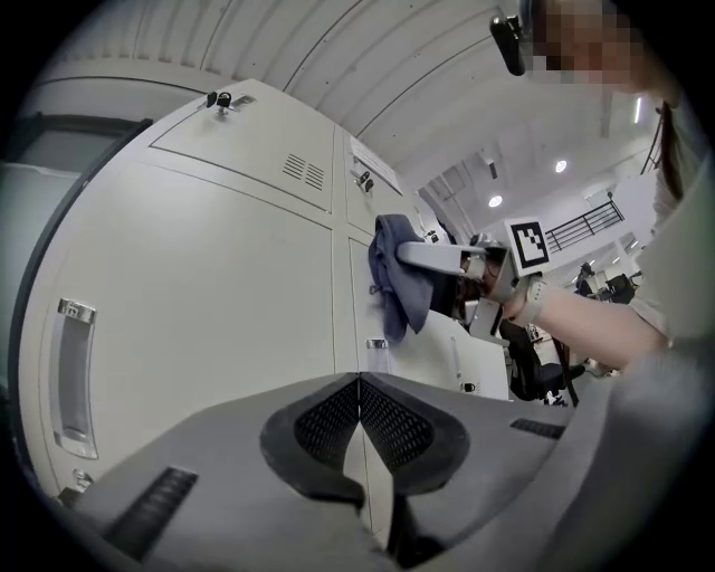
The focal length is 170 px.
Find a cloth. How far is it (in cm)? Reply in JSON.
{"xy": [406, 286], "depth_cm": 20.1}
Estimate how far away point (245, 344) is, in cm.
11.5
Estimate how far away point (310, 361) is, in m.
0.147
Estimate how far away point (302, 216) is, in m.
0.202
